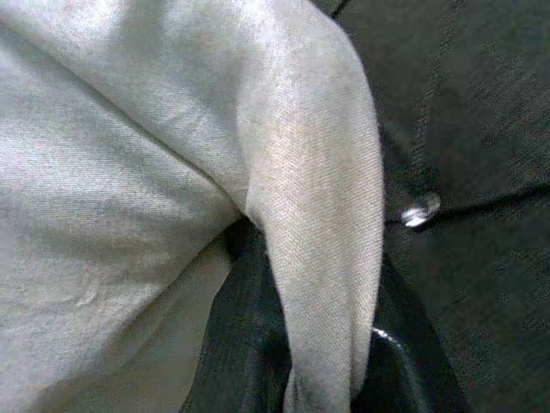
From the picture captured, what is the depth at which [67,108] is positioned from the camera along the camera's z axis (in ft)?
0.24

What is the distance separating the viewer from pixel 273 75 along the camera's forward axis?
6.2cm

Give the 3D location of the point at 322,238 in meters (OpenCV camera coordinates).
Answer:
(0.008, 0.006, 0.058)

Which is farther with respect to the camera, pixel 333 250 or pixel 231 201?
pixel 231 201

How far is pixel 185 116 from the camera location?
0.07m

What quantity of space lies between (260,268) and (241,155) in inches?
0.99

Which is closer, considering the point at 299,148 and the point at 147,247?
the point at 299,148

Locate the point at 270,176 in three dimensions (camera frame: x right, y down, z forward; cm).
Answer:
(-0.1, -0.4, 6.1)

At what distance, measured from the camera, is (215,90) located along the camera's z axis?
69 millimetres

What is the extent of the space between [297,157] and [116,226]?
43mm

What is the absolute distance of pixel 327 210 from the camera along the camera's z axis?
2.30 inches

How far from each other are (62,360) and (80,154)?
0.04 metres

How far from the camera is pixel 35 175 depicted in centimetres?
7.2

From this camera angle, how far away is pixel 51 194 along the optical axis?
0.07 metres

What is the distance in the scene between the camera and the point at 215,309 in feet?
0.20

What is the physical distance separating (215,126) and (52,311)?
0.05 meters
